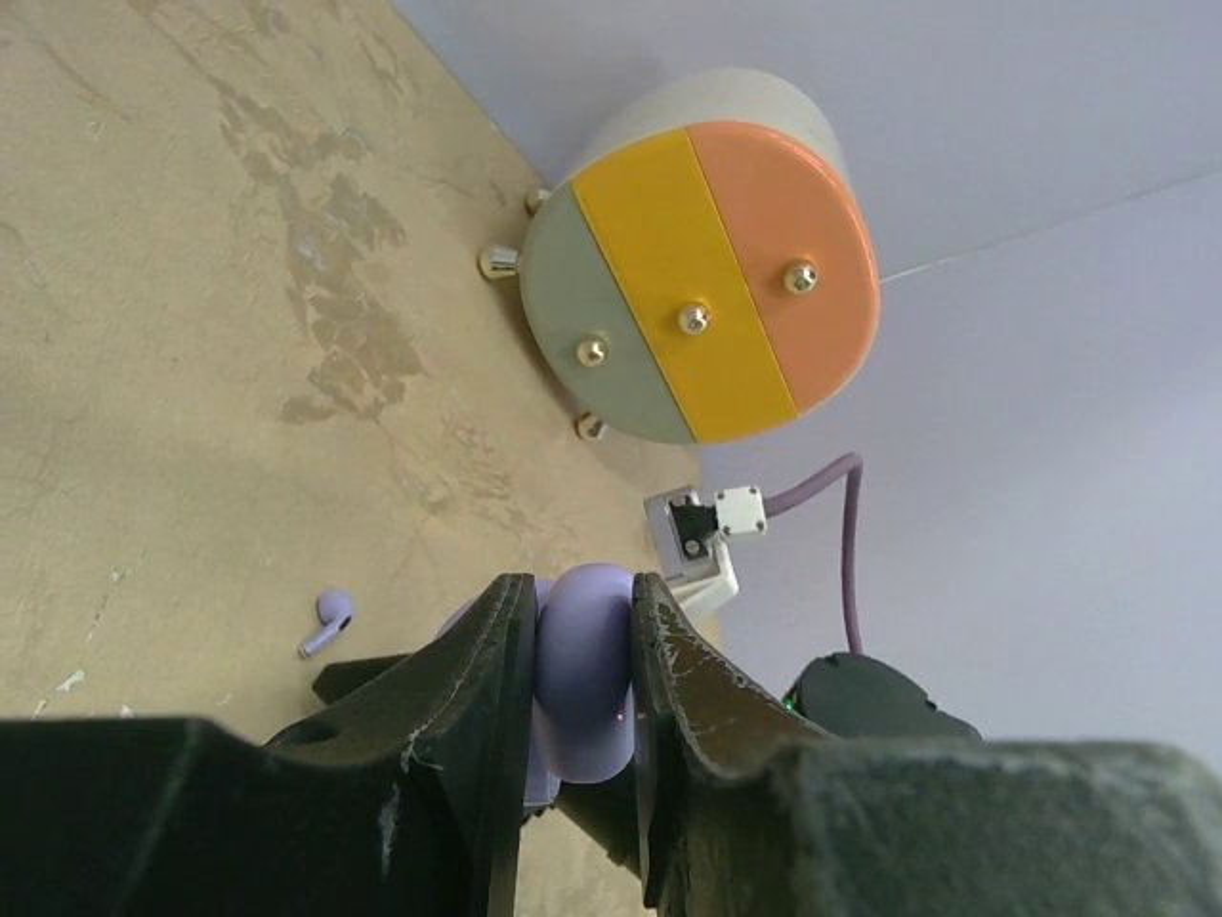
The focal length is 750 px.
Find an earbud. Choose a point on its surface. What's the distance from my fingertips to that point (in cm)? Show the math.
Where the fingertips would meet: at (579, 590), depth ≈ 14.8 cm
Earbud: at (337, 606), depth ≈ 33.1 cm
Forward = object depth − fingertip depth = 33.1 − 14.8 = 18.3 cm
Right of the fingertips ≈ -11.9 cm
Down from the fingertips ≈ 3.8 cm
Distance = √(forward² + right² + down²) = √(18.3² + (-11.9)² + 3.8²) = 22.2 cm
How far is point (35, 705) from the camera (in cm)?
22.6
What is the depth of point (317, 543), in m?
0.341
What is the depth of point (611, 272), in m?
0.494
